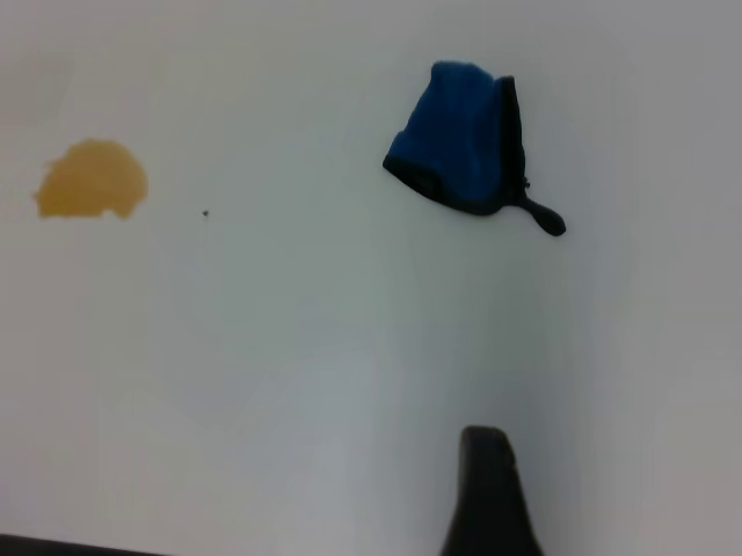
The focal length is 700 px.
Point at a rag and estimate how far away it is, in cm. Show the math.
Location: (462, 137)
Opposite edges: (468, 213), (511, 76)
Apparent span = √((511 − 468)² + (213 − 76)²) = 144 px
Real span ≈ 11.4 cm
Distance = focal length × real span ÷ apparent span = 700 × 11.4 ÷ 144 = 55.4 cm
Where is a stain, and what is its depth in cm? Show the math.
Location: (94, 180)
Opposite edges: (42, 178), (147, 178)
Apparent span = 147 − 42 = 105 px
Real span ≈ 8.2 cm
Distance = focal length × real span ÷ apparent span = 700 × 8.2 ÷ 105 = 54.7 cm
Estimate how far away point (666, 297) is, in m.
0.504
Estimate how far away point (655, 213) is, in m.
0.521
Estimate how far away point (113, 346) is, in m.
0.512
